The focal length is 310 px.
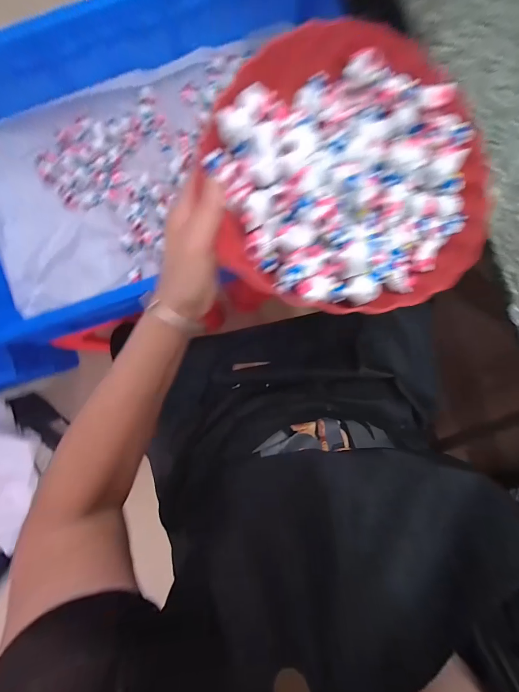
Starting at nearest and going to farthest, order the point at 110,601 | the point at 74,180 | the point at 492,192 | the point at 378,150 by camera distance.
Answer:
the point at 110,601 < the point at 378,150 < the point at 492,192 < the point at 74,180

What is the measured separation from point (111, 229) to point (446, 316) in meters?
1.06

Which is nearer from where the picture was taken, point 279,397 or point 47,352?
point 279,397

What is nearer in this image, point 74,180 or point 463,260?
point 463,260

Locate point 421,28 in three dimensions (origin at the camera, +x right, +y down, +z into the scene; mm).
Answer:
(160, -315, 311)

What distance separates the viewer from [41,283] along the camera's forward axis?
50.6 cm

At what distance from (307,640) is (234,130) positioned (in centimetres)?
32.6

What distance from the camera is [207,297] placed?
10.63 inches

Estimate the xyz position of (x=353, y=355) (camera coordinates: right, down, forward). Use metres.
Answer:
(0.124, 0.012, 0.414)

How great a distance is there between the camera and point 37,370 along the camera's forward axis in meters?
0.90

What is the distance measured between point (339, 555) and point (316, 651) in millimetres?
41

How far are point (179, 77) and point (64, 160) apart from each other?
0.791ft

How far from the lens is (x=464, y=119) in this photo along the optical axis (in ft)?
0.92

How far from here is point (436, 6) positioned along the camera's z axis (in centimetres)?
31.6

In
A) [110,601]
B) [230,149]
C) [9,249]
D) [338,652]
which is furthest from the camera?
[9,249]

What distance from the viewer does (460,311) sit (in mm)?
1041

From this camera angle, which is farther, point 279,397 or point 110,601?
point 279,397

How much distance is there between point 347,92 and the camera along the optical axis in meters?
0.28

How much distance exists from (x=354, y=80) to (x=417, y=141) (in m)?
0.08

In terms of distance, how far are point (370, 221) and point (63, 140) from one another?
549mm

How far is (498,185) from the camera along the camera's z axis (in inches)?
12.84

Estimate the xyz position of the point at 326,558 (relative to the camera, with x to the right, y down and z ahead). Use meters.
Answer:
(0.036, 0.114, 0.168)

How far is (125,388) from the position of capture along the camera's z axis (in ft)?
0.82
